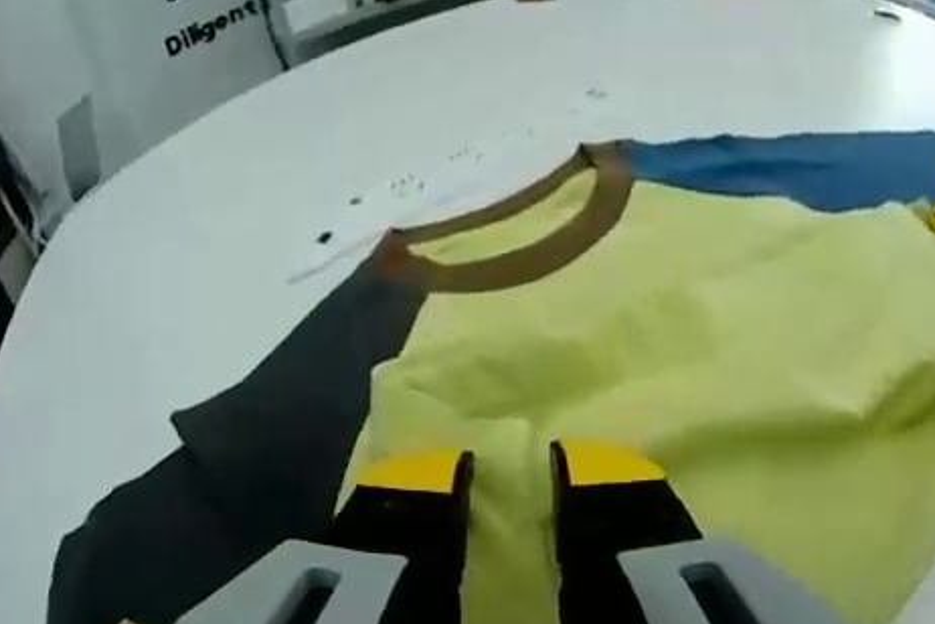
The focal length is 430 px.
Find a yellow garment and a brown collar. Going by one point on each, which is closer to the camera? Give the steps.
Yellow garment: pixel (814, 369), depth ≈ 11.6 cm
Brown collar: pixel (549, 254), depth ≈ 19.1 cm
Depths: 11.6 < 19.1
Closer to the camera: yellow garment
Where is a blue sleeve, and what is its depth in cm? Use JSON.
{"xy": [855, 171], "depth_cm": 20.4}
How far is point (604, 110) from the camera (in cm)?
30.0
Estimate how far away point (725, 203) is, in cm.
19.7
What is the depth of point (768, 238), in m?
0.173
